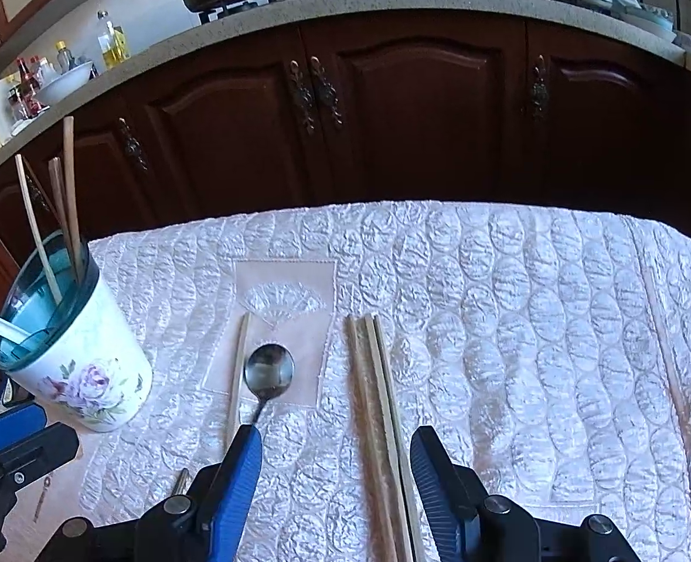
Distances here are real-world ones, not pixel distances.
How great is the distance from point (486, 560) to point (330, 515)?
0.155 meters

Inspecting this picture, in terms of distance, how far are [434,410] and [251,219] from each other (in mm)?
240

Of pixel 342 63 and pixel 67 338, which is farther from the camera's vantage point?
pixel 342 63

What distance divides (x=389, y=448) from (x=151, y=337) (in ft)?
0.834

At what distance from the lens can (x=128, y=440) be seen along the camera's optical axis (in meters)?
0.236

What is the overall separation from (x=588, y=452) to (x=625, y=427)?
0.128ft

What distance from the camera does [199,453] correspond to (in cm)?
22.3

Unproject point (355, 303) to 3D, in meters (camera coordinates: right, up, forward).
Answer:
(0.008, -0.019, 0.300)

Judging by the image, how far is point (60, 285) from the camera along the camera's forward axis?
248 mm

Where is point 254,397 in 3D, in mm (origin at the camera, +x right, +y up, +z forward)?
(-68, -86, 253)

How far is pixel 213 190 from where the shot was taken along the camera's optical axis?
0.768 m

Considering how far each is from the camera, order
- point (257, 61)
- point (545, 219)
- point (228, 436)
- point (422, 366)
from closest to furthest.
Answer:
point (228, 436)
point (422, 366)
point (545, 219)
point (257, 61)

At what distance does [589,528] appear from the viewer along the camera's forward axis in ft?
0.178

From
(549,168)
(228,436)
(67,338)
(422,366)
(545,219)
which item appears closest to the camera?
(67,338)

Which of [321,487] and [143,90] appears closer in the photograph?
[321,487]

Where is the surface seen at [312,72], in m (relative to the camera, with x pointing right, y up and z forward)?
(-0.054, 0.387, 0.585)

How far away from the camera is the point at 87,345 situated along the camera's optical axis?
0.203 m

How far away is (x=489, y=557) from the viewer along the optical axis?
5.6 centimetres

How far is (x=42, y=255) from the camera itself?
0.233 metres

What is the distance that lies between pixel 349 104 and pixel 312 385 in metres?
0.555

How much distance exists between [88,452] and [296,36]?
2.214 ft

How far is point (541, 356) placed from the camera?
0.785 ft

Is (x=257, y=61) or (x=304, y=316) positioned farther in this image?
(x=257, y=61)
